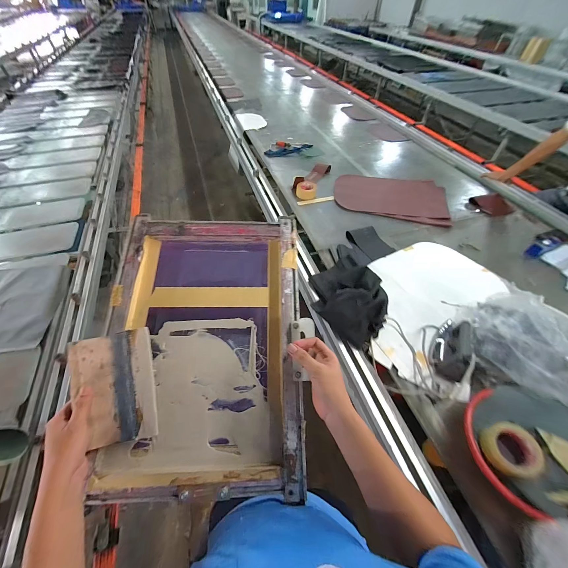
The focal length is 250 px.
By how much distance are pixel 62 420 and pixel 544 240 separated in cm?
163.7

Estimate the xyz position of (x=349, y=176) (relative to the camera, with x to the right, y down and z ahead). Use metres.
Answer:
(0.367, -0.603, 1.402)

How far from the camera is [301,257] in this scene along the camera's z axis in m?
1.05

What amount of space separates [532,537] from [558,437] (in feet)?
0.72

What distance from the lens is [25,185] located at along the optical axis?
1408mm

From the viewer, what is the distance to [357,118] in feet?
6.87

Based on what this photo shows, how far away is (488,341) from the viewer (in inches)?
28.66

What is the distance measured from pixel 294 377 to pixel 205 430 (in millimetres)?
191

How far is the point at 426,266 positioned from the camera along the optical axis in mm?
1059

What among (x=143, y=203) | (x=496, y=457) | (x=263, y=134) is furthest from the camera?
(x=143, y=203)

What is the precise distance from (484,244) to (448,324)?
52.1cm

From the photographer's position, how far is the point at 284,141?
1766 mm

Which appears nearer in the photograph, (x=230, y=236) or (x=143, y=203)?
(x=230, y=236)

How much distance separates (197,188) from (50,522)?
269.4cm

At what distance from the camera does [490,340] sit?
721 millimetres

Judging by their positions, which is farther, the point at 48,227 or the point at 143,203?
the point at 143,203

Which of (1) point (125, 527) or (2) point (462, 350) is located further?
(1) point (125, 527)

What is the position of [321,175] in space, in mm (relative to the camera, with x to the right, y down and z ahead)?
(222, -641, 1485)

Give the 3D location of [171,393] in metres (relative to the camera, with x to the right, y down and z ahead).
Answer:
(-0.220, 0.214, 0.491)

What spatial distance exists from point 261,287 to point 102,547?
33.88 inches

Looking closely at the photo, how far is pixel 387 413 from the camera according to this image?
26.83 inches

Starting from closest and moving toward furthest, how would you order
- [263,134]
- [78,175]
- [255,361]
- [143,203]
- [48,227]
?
[255,361]
[48,227]
[78,175]
[263,134]
[143,203]

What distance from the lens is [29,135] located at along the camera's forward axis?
174.3 cm
